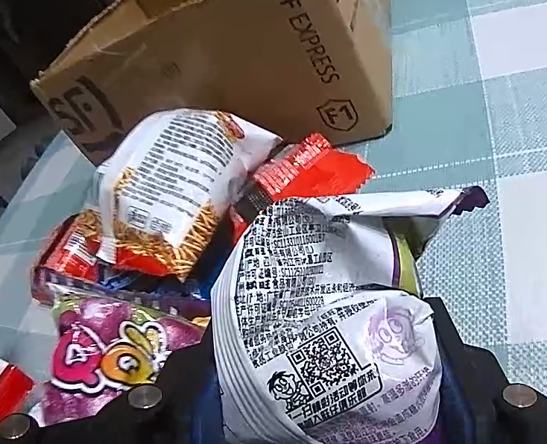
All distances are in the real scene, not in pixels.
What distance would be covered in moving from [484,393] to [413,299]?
0.028m

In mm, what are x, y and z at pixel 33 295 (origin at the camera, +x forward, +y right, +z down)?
(296, -173, 54)

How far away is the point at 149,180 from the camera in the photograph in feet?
0.638

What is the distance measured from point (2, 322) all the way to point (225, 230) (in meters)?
0.249

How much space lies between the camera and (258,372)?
91mm

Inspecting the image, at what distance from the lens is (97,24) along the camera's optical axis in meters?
0.327

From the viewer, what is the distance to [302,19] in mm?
186

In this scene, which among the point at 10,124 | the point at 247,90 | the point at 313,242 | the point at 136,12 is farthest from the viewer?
the point at 10,124

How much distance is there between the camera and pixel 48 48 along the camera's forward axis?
2362 mm

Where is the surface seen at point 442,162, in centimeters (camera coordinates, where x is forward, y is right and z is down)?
(20.1, 7.8, -2.7)

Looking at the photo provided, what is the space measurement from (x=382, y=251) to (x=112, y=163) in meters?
0.145

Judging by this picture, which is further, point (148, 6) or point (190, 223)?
point (148, 6)

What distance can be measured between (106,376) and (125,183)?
8.6cm

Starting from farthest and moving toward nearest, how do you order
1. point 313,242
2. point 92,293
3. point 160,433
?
point 92,293 → point 313,242 → point 160,433

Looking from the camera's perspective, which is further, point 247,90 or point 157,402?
point 247,90

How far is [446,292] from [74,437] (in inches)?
5.27

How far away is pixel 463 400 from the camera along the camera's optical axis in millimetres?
74

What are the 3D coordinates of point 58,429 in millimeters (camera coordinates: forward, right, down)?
(75, -42, 40)

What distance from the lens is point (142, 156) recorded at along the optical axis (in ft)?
0.665

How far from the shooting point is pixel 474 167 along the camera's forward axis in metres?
0.190

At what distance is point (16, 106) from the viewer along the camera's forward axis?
9.341 feet

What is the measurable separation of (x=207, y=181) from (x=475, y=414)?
0.150 metres
